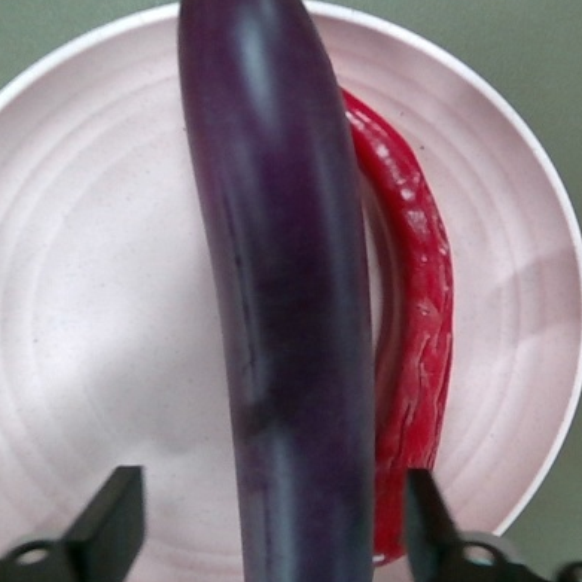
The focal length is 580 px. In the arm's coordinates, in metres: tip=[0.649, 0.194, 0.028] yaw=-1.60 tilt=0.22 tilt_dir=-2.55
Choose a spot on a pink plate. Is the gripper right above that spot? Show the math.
Pink plate: pixel (57, 337)
Spot straight below the gripper: (275, 491)
Error right in the image ~ -0.061 m
Error up in the image ~ 0.040 m
Image right, in the arm's axes = (cos(yaw), sin(yaw)) = (cos(-1.60), sin(-1.60)) = (-0.029, -1.000)
Image up, in the arm's axes = (-sin(yaw), cos(yaw)) = (1.000, -0.029)
Move = error right * image right + error up * image up = -0.061 * (-0.029, -1.000) + 0.040 * (1.000, -0.029) = (0.042, 0.060) m
Target = tip + move = (0.649, 0.194) + (0.042, 0.060) = (0.691, 0.254) m
Length of the move = sqrt(0.042**2 + 0.060**2) = 0.073 m
Lined up (within 0.02 m)? 0.073 >= 0.02, so no
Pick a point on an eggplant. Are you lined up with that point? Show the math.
Eggplant: pixel (265, 116)
Spot straight below the gripper: (275, 491)
Error right in the image ~ 0.000 m
Error up in the image ~ 0.103 m
Image right, in the arm's axes = (cos(yaw), sin(yaw)) = (cos(-1.60), sin(-1.60)) = (-0.029, -1.000)
Image up, in the arm's axes = (-sin(yaw), cos(yaw)) = (1.000, -0.029)
Move = error right * image right + error up * image up = 0.000 * (-0.029, -1.000) + 0.103 * (1.000, -0.029) = (0.103, -0.003) m
Target = tip + move = (0.649, 0.194) + (0.103, -0.003) = (0.752, 0.191) m
Length of the move = sqrt(0.103**2 + (-0.003)**2) = 0.103 m
Lined up (within 0.02 m)? 0.103 >= 0.02, so no
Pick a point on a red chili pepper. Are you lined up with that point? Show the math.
Red chili pepper: pixel (414, 349)
Spot straight below the gripper: (275, 491)
Error right in the image ~ 0.045 m
Error up in the image ~ 0.034 m
Image right, in the arm's axes = (cos(yaw), sin(yaw)) = (cos(-1.60), sin(-1.60)) = (-0.029, -1.000)
Image up, in the arm's axes = (-sin(yaw), cos(yaw)) = (1.000, -0.029)
Move = error right * image right + error up * image up = 0.045 * (-0.029, -1.000) + 0.034 * (1.000, -0.029) = (0.033, -0.046) m
Target = tip + move = (0.649, 0.194) + (0.033, -0.046) = (0.682, 0.148) m
Length of the move = sqrt(0.033**2 + (-0.046)**2) = 0.057 m
Lined up (within 0.02 m)? 0.057 >= 0.02, so no
